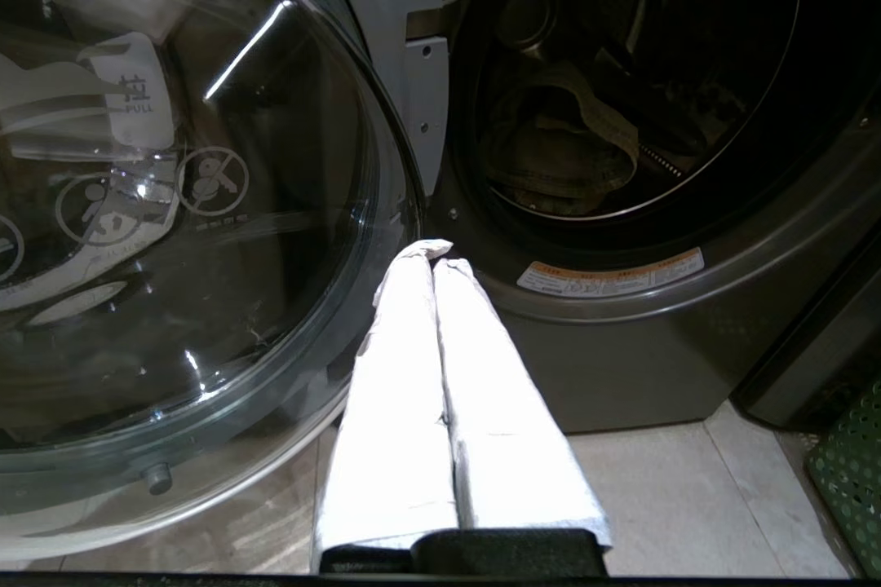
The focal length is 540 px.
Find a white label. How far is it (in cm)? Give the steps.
Position in the image: (550, 280)
Edges: (517, 284), (703, 268)
Size in the image = √((703 − 517)² + (284 − 268)²) = 187 px
Real size ≈ 23.9 cm
Depth = focal length × real size / size in the image = 540 × 23.9 / 187 = 69.0 cm
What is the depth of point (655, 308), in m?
0.70
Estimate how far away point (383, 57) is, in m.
0.39
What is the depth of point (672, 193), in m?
0.73
